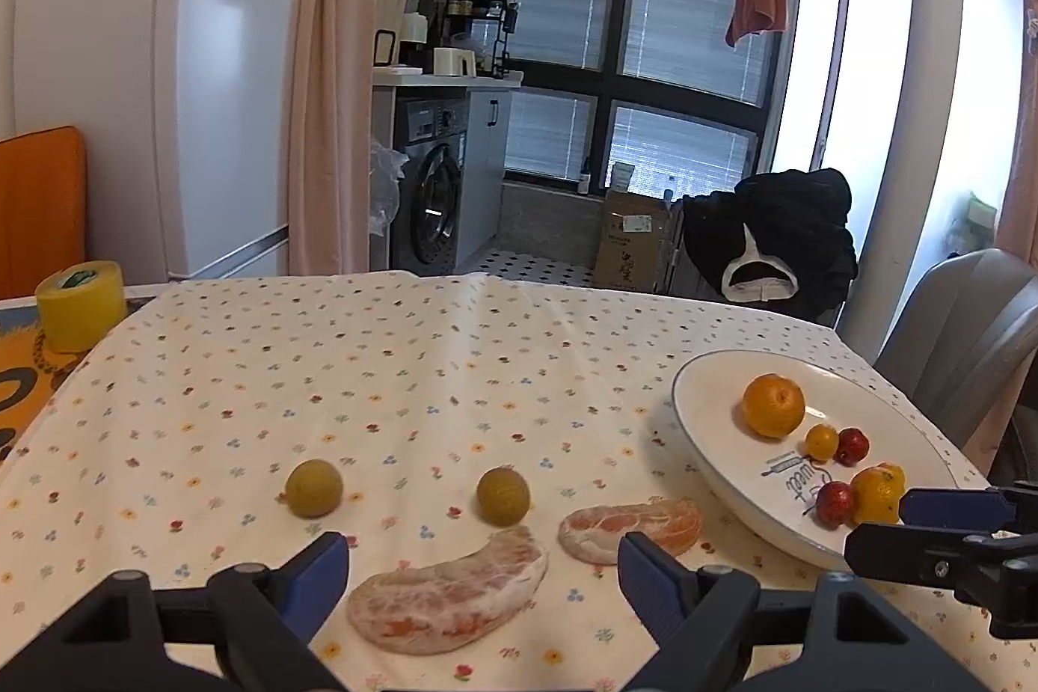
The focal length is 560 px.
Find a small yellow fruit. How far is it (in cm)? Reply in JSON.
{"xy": [314, 485], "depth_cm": 24.5}
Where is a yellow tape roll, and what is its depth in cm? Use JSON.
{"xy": [81, 302], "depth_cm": 34.0}
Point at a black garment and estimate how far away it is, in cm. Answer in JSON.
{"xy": [796, 215], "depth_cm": 104.3}
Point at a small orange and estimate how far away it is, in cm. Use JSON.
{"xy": [772, 404], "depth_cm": 32.2}
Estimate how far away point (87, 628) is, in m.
0.07
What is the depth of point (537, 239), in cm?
275.8
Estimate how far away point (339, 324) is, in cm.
41.9
